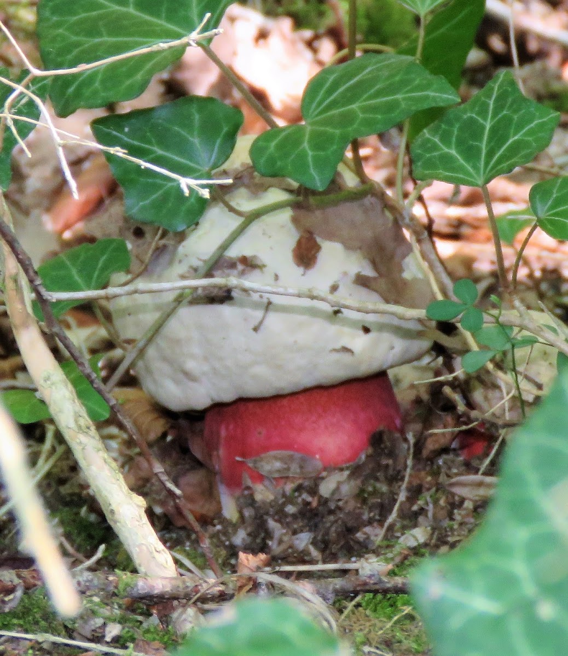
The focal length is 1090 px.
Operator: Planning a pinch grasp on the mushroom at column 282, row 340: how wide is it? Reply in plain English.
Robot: The estimated width of the mushroom at column 282, row 340 is 123 millimetres.
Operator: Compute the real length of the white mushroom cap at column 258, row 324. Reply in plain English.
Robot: From one end to the other, the white mushroom cap at column 258, row 324 is roughly 106 millimetres.
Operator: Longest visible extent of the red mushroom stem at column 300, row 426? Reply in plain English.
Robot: The actual length of the red mushroom stem at column 300, row 426 is close to 74 millimetres.
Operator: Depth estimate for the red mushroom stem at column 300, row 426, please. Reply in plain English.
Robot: The distance between the lens and the red mushroom stem at column 300, row 426 is 405 millimetres.
